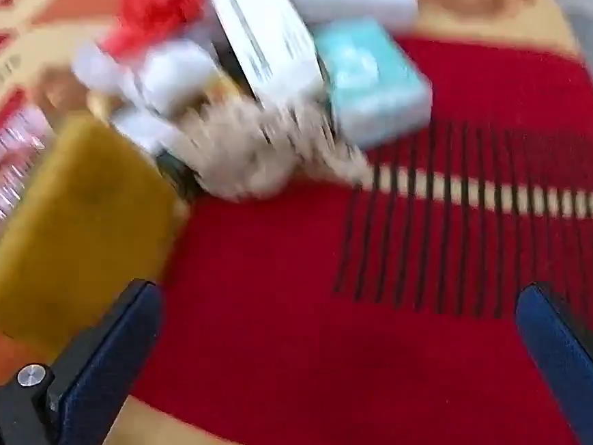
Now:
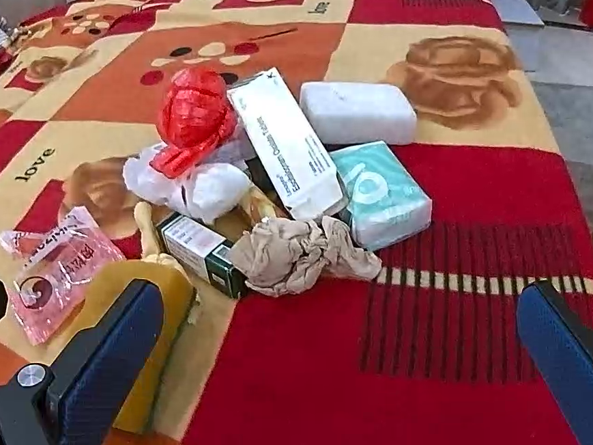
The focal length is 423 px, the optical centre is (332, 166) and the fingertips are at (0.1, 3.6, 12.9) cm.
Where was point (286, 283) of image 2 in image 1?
[244, 181]
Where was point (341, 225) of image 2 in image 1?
[318, 113]
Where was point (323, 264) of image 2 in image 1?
[295, 162]
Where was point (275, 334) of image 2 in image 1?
[235, 249]
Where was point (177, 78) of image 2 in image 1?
out of view
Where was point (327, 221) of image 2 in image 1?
[302, 108]
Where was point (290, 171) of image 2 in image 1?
[262, 53]
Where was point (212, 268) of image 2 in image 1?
[164, 168]
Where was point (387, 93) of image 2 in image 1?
out of view
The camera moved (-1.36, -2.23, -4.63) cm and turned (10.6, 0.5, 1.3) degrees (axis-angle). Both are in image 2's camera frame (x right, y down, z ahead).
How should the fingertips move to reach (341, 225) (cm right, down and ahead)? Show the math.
In image 1: (318, 113)
Lens distortion: small
Without the rotation = (318, 113) rotated by (-10.6, -0.5, -1.3) degrees = (314, 192)
Disparity in y = 192 - 225 = -33 px
Pixels from centre = 192 - 166 = 26 px
Depth = (focal length * move down - pixels from centre * move ahead) / disparity = (423 * (-2.23) - 26 * (-4.63)) / (-33) = (-943.29 - (-120.38)) / (-33) = -822.91 / (-33) = 24.9 cm
Right of the camera = (x - centre x) * depth / focal length = (341 - 332) * 24.9 / 423 = 0.5 cm
Down from the camera = (y - centre y) * depth / focal length = (225 - 166) * 24.9 / 423 = 3.5 cm
From the fingertips = (right, down, depth) - fingertips = (0.5, 3.5, 24.9) - (0.1, 3.6, 12.9) = (0.4, -0.1, 12.0) cm
Would the fingertips close on that exact spot? no
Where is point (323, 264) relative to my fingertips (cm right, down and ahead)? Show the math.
In image 1: (295, 162)
Lens distortion: small
Without the rotation = (295, 162) rotated by (-10.6, -0.5, -1.3) degrees = (291, 242)
Disparity in x = 291 - 323 = -32 px
Pixels from centre = 291 - 332 = -41 px
Depth = (focal length * move right - pixels from centre * move ahead) / disparity = (423 * (-1.36) - (-41) * (-4.63)) / (-32) = (-575.28 - 189.83) / (-32) = -765.11 / (-32) = 23.9 cm
Right of the camera ≈ -0.5 cm
Down from the camera ≈ 5.7 cm
From the fingertips = (right, down, depth) - fingertips = (-0.5, 5.7, 23.9) - (0.1, 3.6, 12.9) = (-0.6, 2.1, 11.0) cm
Would the fingertips close on that exact spot? no
